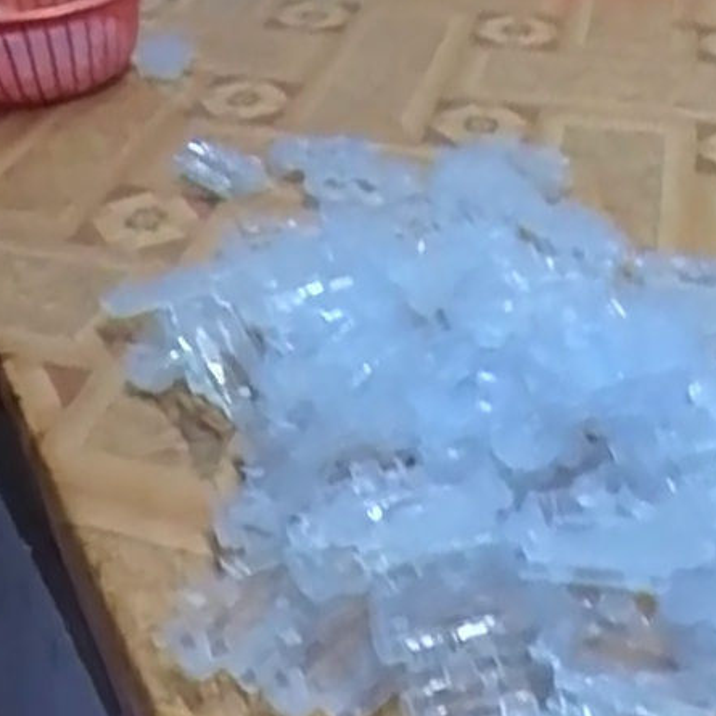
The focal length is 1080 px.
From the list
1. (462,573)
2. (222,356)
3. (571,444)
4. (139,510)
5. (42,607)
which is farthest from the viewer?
(42,607)

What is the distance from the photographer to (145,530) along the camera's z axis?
1.529 feet

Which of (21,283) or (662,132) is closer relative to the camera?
(21,283)

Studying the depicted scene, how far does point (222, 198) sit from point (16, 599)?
557 millimetres

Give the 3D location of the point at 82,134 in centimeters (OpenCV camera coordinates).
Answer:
(-19.8, -16.1, 77.5)

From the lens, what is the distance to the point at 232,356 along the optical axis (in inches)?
20.69

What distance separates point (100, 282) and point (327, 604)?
28.0cm

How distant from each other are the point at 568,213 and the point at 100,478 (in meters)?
0.289

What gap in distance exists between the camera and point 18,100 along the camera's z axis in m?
0.795

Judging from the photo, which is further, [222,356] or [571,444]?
[222,356]

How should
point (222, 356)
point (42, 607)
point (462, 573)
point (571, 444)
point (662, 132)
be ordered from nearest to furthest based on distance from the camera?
point (462, 573), point (571, 444), point (222, 356), point (662, 132), point (42, 607)

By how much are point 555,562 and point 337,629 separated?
8.3 cm

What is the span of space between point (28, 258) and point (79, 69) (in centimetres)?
21.7

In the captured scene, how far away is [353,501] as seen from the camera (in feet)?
1.369

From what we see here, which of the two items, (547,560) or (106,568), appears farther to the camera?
(106,568)

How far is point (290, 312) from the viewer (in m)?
0.508

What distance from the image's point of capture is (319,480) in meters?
0.432

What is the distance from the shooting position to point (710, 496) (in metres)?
0.390

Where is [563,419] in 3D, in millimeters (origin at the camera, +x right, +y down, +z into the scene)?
(81, 24, 429)

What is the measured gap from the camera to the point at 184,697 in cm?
39.8

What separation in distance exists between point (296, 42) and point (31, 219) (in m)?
0.297

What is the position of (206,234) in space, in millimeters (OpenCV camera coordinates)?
(-89, -74, 640)

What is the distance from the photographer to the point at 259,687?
39.0 centimetres
